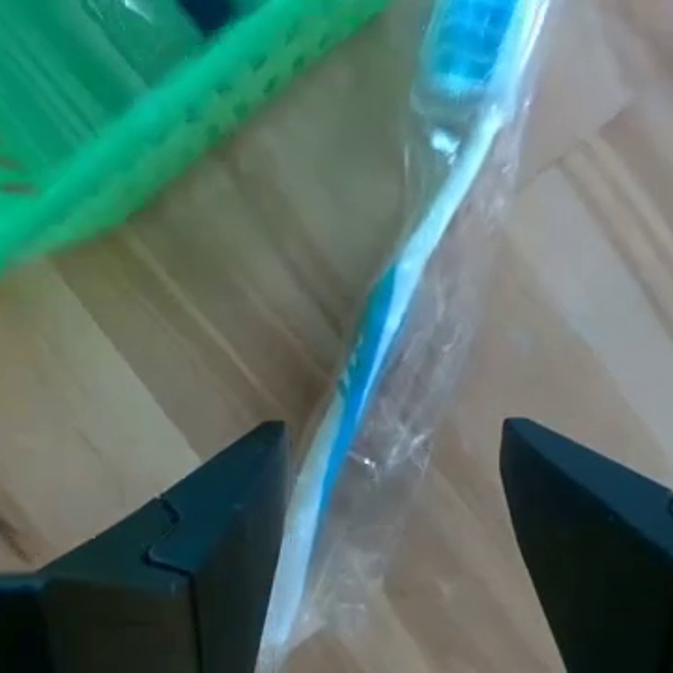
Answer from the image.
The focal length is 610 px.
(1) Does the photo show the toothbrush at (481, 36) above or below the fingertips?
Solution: above
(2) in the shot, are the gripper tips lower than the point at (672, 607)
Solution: no
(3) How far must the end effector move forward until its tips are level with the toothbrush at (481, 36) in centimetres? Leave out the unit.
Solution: 4.3
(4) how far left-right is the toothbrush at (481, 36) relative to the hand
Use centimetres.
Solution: right by 1.7
